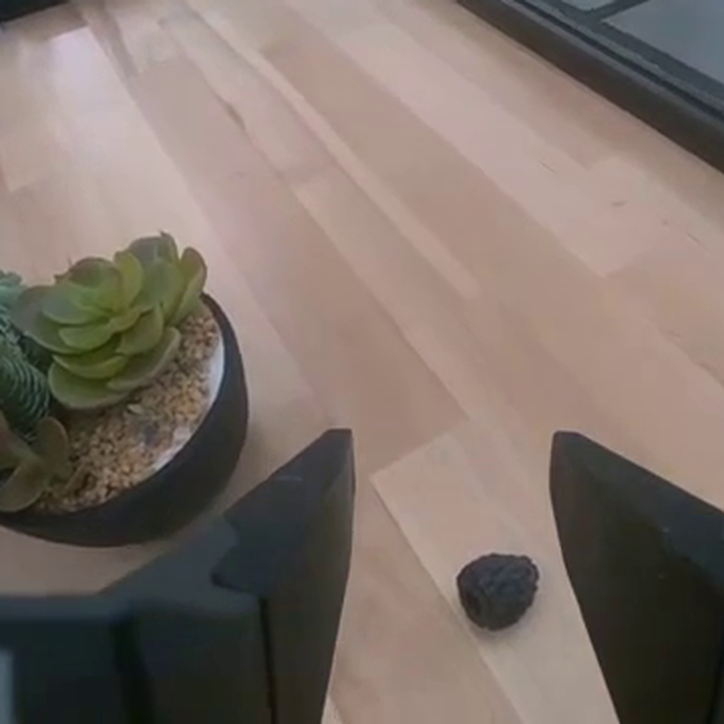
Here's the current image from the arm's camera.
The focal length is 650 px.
If someone behind the camera can't find the dark berry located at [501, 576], should I say check to the left or right of the plant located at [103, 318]?
right

Which would need a smaller patch of clear table to be put down, the dark berry or the plant?
the dark berry

Which would you need a bigger bag to carry, the plant or the dark berry?
the plant

A puck slides from the dark berry horizontally toward the left border of the image. Will it go over the image's central vertical line?
yes

If you slide a sheet of paper up over the printed photo from its bottom edge, which of the dark berry or the plant gets hidden first?
the dark berry

Reading the photo row by row from the top, which of the plant or the dark berry would you reach first?
the plant

